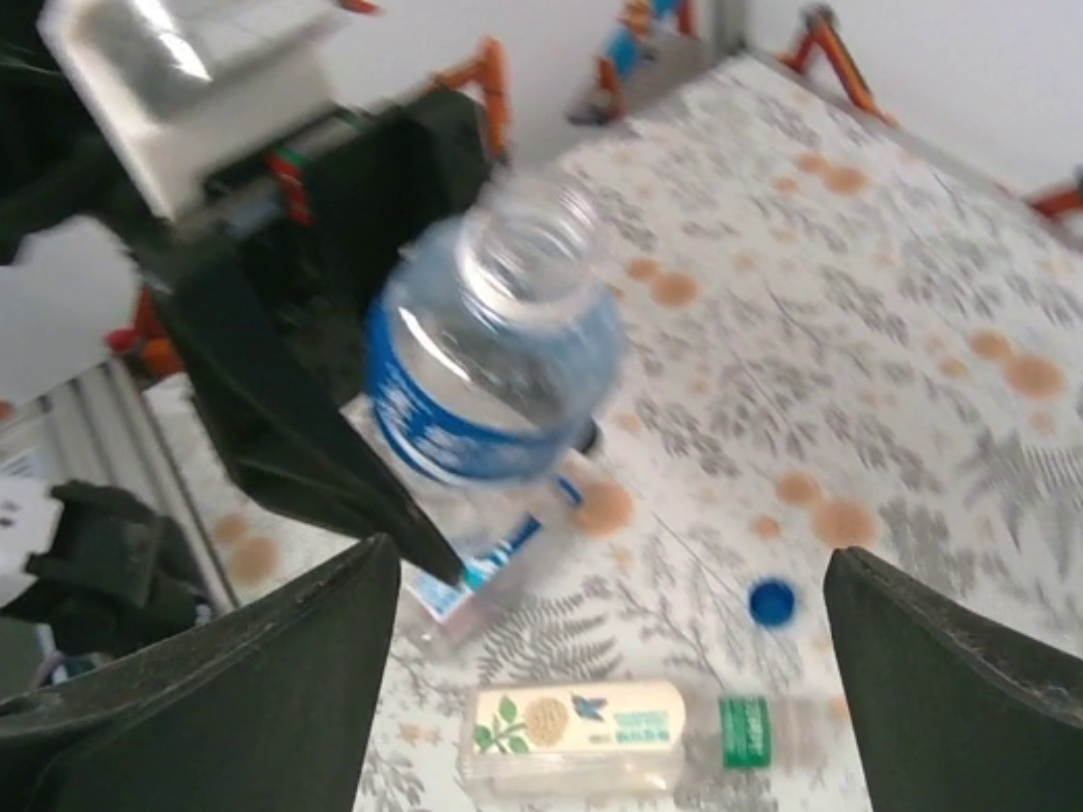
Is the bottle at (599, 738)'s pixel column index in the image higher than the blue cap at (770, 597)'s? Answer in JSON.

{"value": "no"}

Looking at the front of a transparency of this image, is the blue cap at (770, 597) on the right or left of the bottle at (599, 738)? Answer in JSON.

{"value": "right"}

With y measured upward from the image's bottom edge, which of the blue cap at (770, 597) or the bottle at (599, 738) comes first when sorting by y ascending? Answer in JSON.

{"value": "the bottle"}

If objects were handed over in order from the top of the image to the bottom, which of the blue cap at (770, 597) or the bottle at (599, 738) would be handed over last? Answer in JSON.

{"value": "the bottle"}

